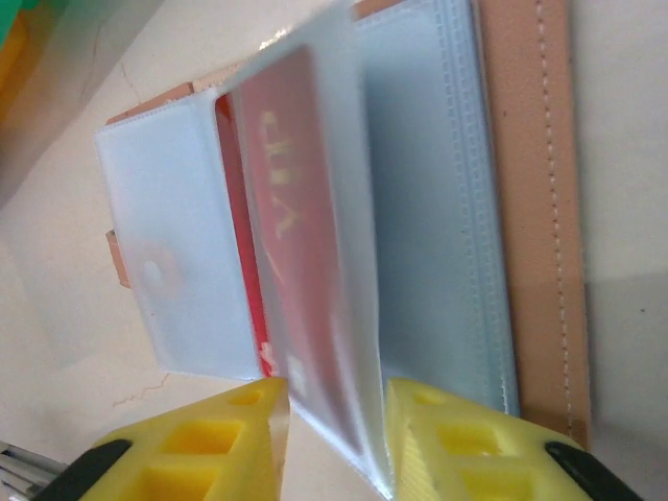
For the fingers to line up with the card holder at (531, 209), the hand should shift 3.9 cm right.
As shown by the wrist cam, the gripper reaches the card holder at (531, 209) in aim by moving up.
The approach depth from the fingertips to the card holder at (531, 209) is about 0.9 cm.
